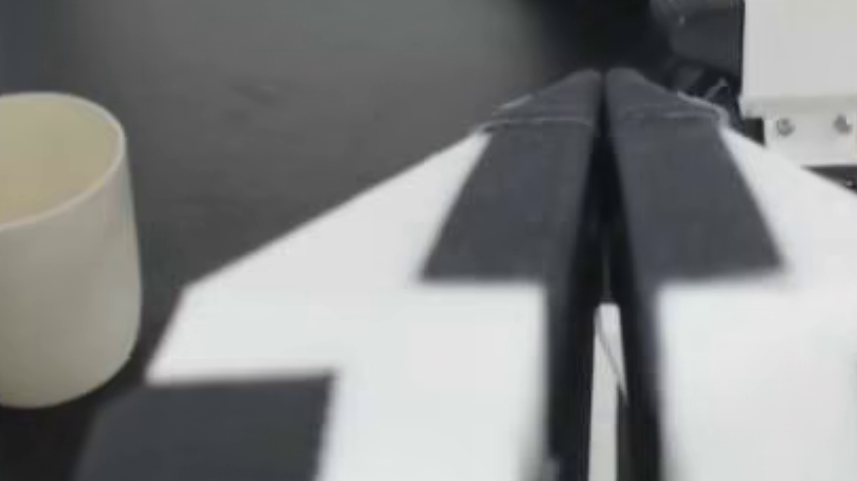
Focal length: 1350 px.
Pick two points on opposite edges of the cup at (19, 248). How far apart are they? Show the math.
Actual size ≈ 10.5 cm
Opposite edges: (2, 96), (37, 407)
Size in pixels = sqrt((37 - 2)^2 + (407 - 96)^2) = 313 px
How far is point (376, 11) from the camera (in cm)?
65.8
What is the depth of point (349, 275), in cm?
7.0
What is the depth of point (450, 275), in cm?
7.1
